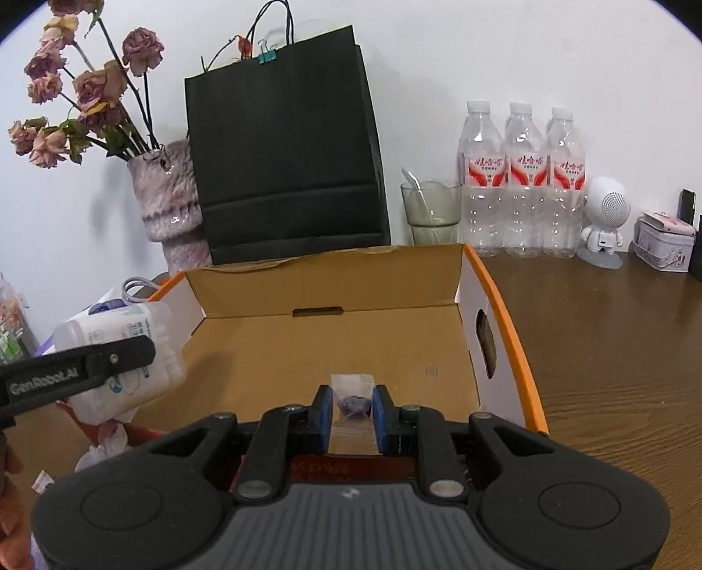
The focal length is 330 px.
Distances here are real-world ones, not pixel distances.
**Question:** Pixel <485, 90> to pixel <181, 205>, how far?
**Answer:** 18.7in

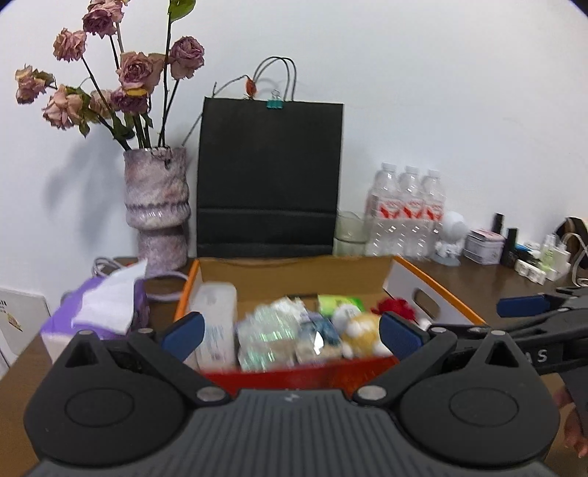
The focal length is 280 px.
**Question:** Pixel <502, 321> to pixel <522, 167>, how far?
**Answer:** 23.6in

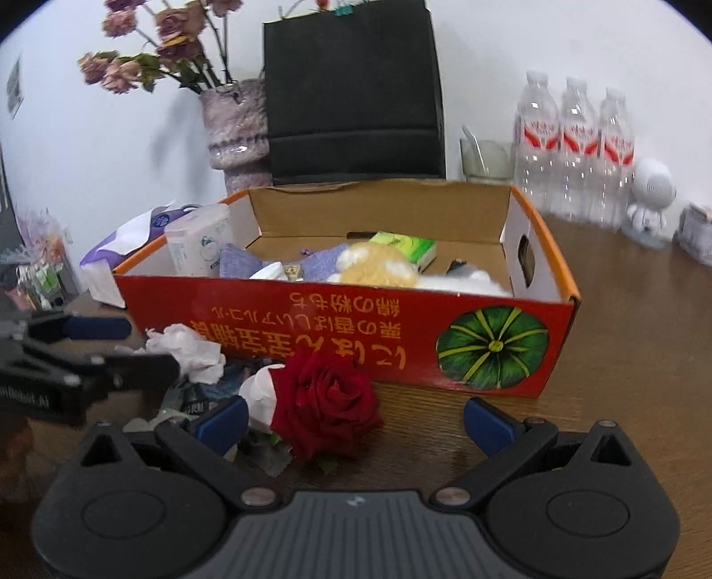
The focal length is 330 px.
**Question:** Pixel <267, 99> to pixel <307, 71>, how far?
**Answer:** 2.9in

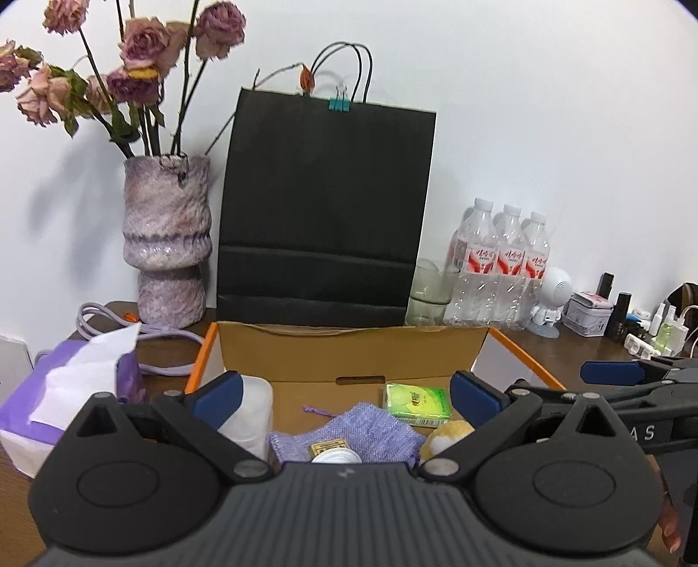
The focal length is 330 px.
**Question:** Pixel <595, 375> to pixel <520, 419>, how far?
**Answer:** 7.8in

